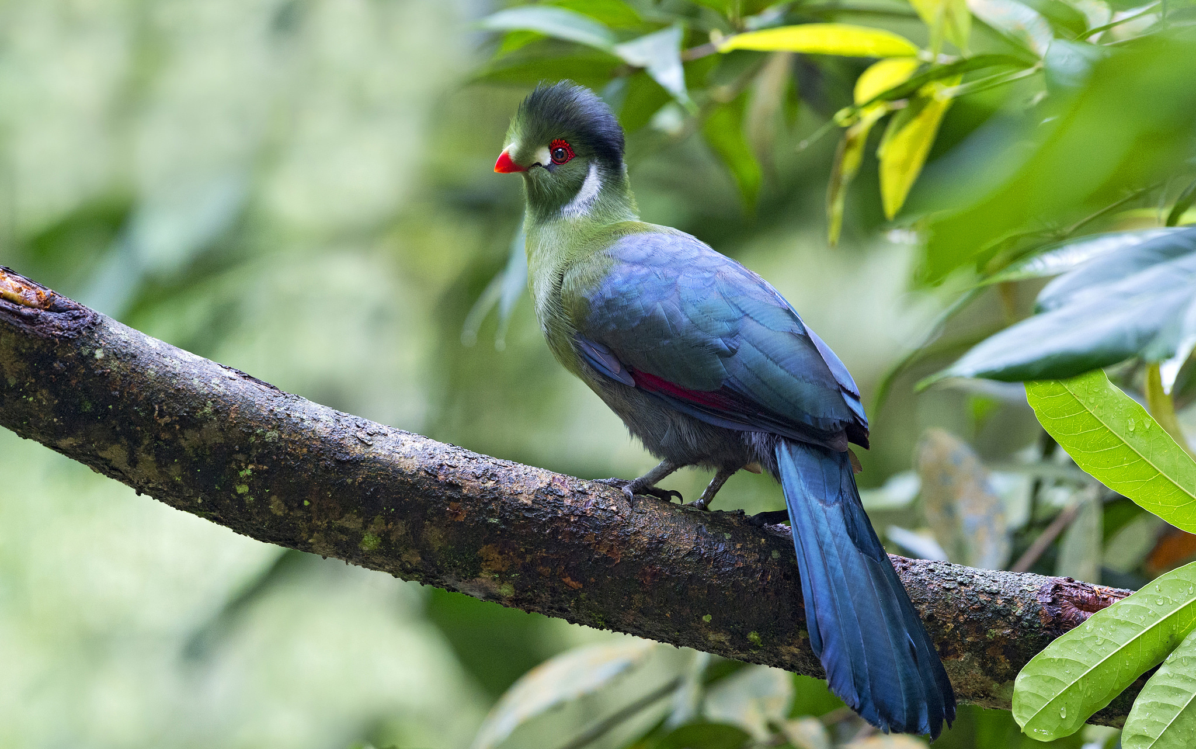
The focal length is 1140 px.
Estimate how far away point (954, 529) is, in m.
0.687
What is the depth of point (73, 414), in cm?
47.9
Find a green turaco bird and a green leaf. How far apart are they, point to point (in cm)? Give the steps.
Green turaco bird: at (719, 392), depth: about 59.7 cm
Green leaf: at (823, 41), depth: about 64.3 cm
Offset in the image plane: about 20.7 cm
Depth offset = 64.3 - 59.7 = 4.6 cm
Distance = sqrt(offset in the image plane^2 + depth offset^2) = sqrt(20.7^2 + 4.6^2) = 21.2 cm
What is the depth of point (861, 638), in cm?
49.7
